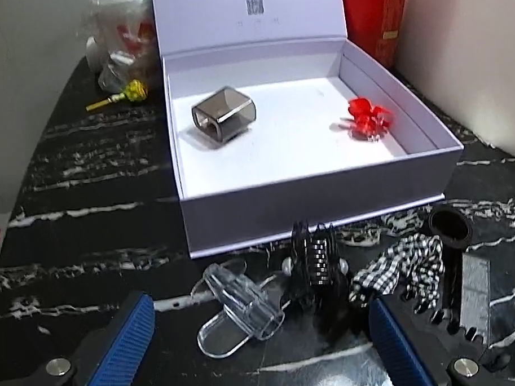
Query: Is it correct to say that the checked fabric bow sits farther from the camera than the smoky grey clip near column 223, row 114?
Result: no
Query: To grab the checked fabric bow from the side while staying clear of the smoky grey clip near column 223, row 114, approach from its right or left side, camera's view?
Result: right
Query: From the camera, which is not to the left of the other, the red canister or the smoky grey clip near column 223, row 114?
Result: the red canister
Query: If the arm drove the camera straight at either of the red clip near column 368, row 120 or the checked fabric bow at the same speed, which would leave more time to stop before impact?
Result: the red clip
